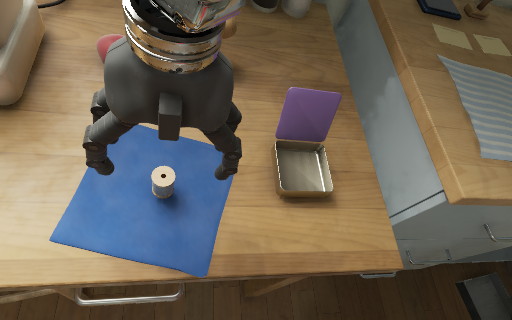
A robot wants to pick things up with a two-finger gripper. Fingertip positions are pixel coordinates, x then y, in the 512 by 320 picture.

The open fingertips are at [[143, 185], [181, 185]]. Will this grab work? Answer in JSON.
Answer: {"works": true}

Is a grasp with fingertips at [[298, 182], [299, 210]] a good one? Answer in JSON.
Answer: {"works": true}

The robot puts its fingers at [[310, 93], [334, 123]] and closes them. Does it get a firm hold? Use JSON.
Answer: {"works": true}

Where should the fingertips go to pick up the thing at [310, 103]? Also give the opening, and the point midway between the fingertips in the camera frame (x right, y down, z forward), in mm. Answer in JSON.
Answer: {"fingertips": [[309, 158], [332, 157]], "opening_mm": 46, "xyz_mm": [113, -3, 534]}

